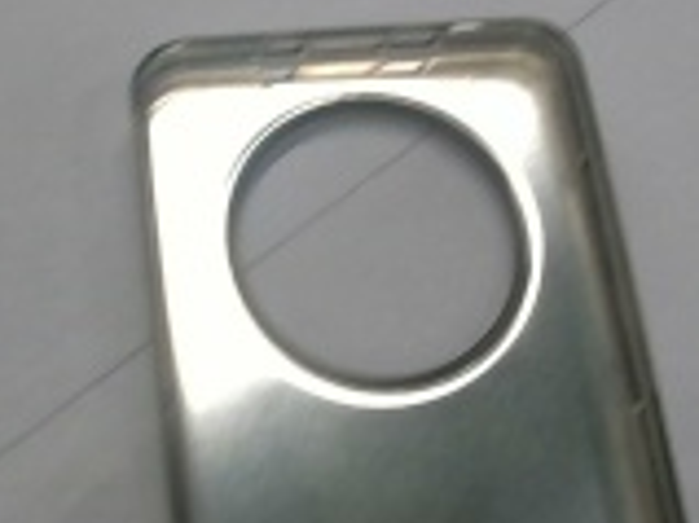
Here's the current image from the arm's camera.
Question: i need the depth for the case at (x=411, y=507)
Answer: About 154 mm.

Question: Estimate how far from the lens the spot at (x=301, y=503) is.
Answer: 152 mm or so.

Question: Distance from camera: which is greater, the spot at (x=415, y=50) or the spot at (x=164, y=432)?
Answer: The spot at (x=415, y=50) sits farther back.

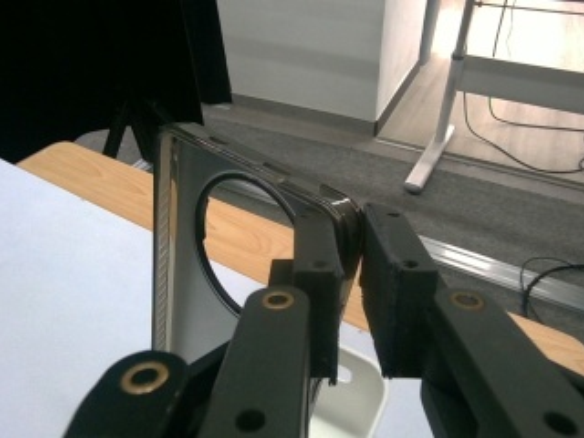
Question: i need the depth for the white bin at (x=358, y=402)
Answer: About 244 mm.

Question: Estimate how far from the lens the spot at (x=546, y=294) is.
Answer: 1133 mm or so.

Question: Distance from camera: which is greater, the spot at (x=314, y=55) or the spot at (x=469, y=216)?
Answer: The spot at (x=314, y=55) sits farther back.

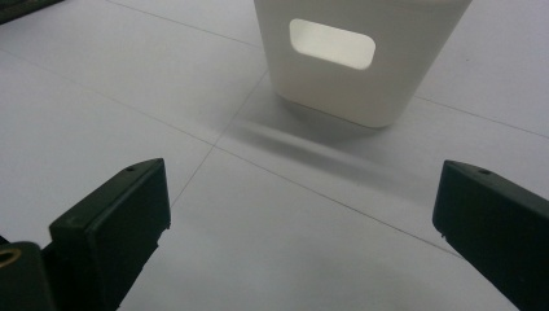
Question: i need the depth for the white bin at (x=350, y=71)
Answer: About 145 mm.

Question: Estimate how far from the lens the spot at (x=336, y=55) is.
Answer: 214 mm or so.

Question: Distance from camera: which is greater, the spot at (x=84, y=86) or the spot at (x=364, y=209)?
Answer: The spot at (x=84, y=86) sits farther back.

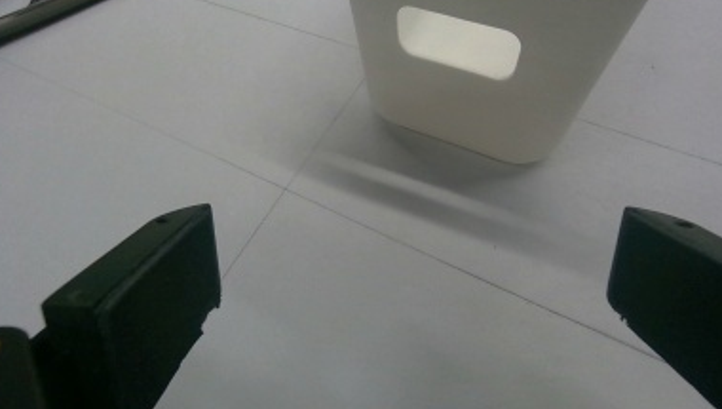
Question: i need the depth for the spot at (x=304, y=309)
Answer: About 165 mm.

Question: Estimate how far from the lens the spot at (x=52, y=73) is.
Answer: 243 mm or so.

Question: Distance from camera: which is greater, the spot at (x=192, y=101) or the spot at (x=633, y=373)?
Answer: The spot at (x=192, y=101) sits farther back.

